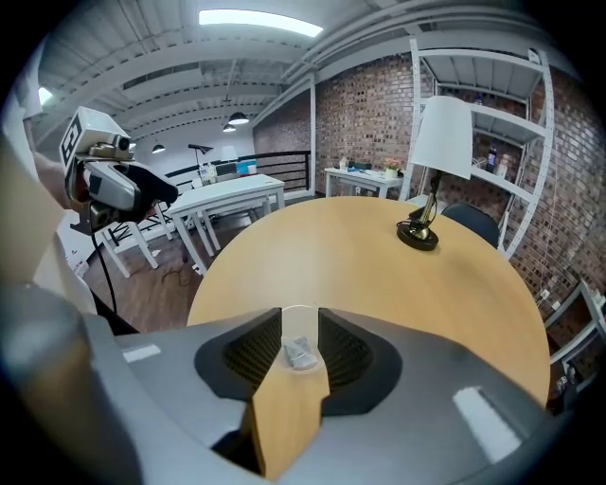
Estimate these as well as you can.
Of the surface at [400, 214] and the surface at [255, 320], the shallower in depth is the surface at [255, 320].
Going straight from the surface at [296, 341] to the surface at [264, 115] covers 238 inches.
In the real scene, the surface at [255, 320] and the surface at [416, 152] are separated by 18 inches, point to point.
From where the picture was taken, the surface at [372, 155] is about 69 inches away.
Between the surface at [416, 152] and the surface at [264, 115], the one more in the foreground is the surface at [416, 152].
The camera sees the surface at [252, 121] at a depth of 179 inches.
